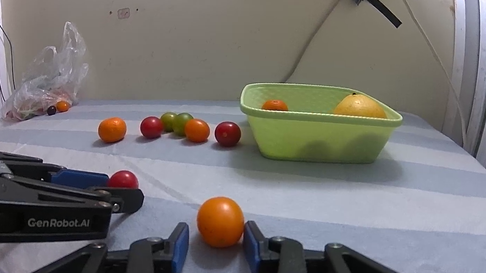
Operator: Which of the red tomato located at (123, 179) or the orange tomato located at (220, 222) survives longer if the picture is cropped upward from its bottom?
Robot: the red tomato
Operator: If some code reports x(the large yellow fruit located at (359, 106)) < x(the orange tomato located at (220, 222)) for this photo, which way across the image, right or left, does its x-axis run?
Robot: left
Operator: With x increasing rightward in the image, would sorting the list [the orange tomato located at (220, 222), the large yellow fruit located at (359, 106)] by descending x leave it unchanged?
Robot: no
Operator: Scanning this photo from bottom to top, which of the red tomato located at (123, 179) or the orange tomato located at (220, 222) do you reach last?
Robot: the red tomato
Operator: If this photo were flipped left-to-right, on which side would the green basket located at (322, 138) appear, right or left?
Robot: left
